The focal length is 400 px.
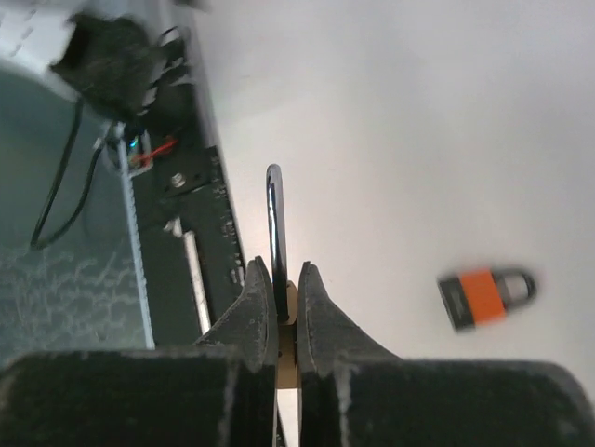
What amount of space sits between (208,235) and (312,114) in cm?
17.1

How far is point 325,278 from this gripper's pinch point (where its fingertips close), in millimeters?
241

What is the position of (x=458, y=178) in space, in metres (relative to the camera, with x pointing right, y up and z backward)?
(0.146, 0.041, -0.364)

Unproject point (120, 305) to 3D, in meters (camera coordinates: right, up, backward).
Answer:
(-0.201, -0.093, -0.452)

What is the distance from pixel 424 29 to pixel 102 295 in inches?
17.90

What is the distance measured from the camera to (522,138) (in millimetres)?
352

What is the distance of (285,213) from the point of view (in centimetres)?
41.2

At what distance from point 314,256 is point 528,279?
0.18m

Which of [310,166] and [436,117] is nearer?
[436,117]

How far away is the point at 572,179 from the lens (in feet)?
1.10

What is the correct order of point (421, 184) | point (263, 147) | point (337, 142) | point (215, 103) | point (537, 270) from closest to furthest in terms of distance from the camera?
point (537, 270) → point (421, 184) → point (337, 142) → point (263, 147) → point (215, 103)

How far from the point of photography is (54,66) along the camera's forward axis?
0.34m

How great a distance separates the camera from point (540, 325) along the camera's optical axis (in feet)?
1.05

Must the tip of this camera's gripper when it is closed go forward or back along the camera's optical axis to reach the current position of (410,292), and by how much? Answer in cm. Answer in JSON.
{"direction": "forward", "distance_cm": 20.9}

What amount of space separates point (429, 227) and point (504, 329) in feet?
0.34

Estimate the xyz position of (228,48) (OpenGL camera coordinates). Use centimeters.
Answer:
(-8.3, 20.9, -47.8)

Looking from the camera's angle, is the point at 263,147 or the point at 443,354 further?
the point at 263,147

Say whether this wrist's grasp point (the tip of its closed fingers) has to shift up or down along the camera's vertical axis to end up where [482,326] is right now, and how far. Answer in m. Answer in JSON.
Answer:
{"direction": "down", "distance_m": 0.069}

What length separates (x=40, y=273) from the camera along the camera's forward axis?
50.1 cm

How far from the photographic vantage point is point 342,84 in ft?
1.38

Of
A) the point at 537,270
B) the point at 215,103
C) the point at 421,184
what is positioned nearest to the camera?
the point at 537,270

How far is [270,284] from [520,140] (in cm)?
32.7

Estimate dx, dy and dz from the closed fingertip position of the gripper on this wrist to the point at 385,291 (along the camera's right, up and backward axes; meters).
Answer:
(0.083, -0.044, -0.217)

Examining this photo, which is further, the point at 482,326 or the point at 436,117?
the point at 436,117

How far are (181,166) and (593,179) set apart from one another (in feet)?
1.30

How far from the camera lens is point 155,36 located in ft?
1.70

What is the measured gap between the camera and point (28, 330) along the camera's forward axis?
1.608ft
